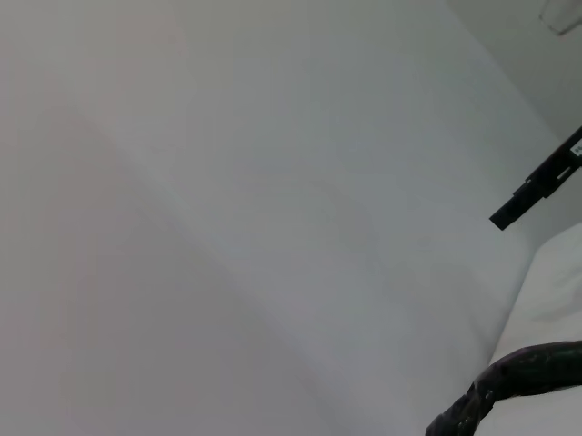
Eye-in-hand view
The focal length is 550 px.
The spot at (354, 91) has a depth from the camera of seven hundred fifty-three millimetres.
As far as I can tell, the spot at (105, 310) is four hundred forty-eight millimetres from the camera.
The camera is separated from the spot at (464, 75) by nine hundred thirty millimetres.
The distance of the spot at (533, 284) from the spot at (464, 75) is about three hundred sixty-eight millimetres.
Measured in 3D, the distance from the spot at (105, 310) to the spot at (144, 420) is ninety-one millimetres.
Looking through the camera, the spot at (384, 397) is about five hundred seventy-six millimetres away.
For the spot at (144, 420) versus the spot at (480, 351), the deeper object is the spot at (480, 351).
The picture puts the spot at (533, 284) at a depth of seven hundred seventy-five millimetres.
